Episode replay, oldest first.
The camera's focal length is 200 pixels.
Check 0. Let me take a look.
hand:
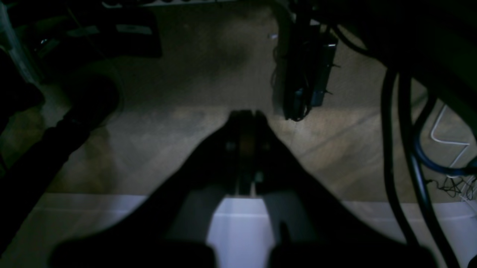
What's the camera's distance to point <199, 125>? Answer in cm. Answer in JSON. {"answer_cm": 38.2}
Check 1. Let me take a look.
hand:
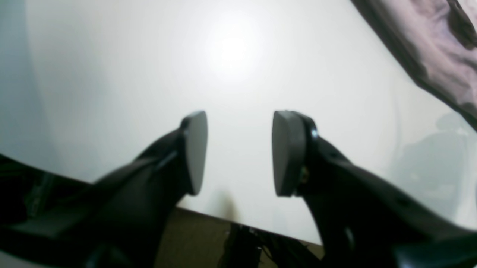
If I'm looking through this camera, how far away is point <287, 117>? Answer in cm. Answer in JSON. {"answer_cm": 9.5}
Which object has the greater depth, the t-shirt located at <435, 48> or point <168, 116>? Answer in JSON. {"answer": "t-shirt located at <435, 48>"}
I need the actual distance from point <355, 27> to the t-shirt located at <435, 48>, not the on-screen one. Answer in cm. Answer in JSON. {"answer_cm": 10.3}
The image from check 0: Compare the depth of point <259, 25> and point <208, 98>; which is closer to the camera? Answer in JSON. {"answer": "point <259, 25>"}
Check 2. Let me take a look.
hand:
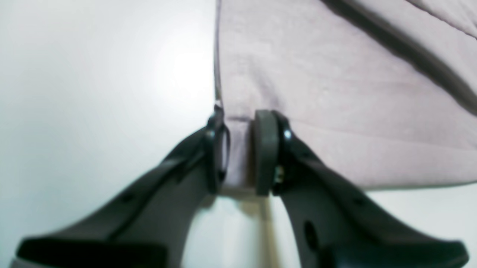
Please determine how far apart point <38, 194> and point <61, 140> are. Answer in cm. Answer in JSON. {"answer_cm": 2.5}
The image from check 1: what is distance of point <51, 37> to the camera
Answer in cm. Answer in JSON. {"answer_cm": 17.8}
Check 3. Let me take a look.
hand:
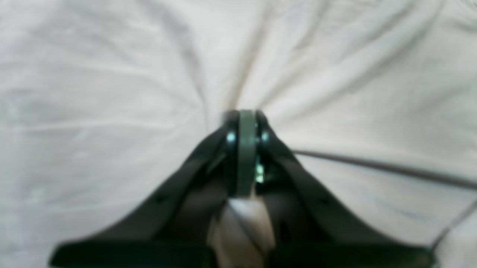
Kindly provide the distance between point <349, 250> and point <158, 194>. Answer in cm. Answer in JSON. {"answer_cm": 5.5}
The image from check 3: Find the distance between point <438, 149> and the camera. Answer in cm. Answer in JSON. {"answer_cm": 16.4}
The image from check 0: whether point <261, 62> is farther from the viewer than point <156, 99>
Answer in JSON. {"answer": false}
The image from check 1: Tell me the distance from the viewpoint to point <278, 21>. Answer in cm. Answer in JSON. {"answer_cm": 21.9}
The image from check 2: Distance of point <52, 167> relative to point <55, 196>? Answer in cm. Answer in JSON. {"answer_cm": 1.3}
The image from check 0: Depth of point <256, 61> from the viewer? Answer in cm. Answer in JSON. {"answer_cm": 30.5}
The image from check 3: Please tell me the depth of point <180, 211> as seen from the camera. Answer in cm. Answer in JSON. {"answer_cm": 6.3}
